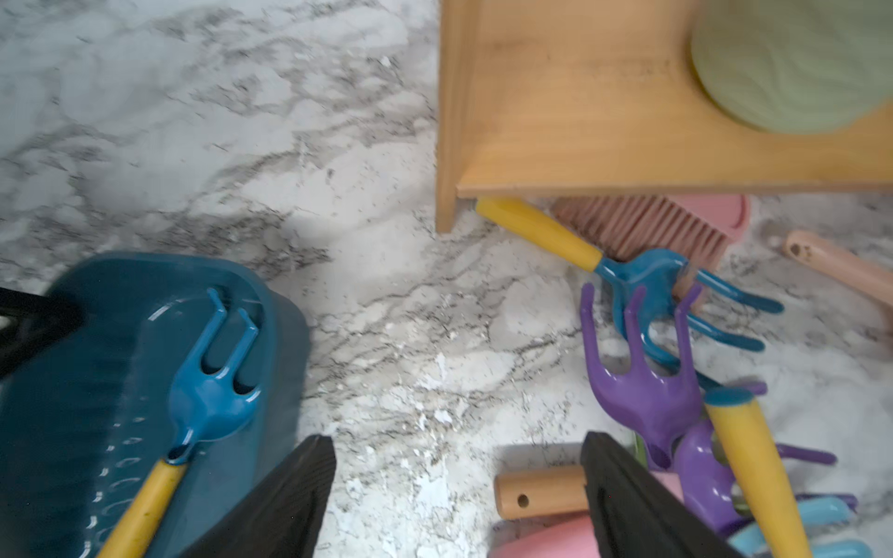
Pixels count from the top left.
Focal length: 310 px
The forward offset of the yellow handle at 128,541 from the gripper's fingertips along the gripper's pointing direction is 46mm.
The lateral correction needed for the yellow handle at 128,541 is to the left.
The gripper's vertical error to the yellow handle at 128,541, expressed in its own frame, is 146mm down.
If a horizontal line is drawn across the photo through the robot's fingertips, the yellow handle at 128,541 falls below it.
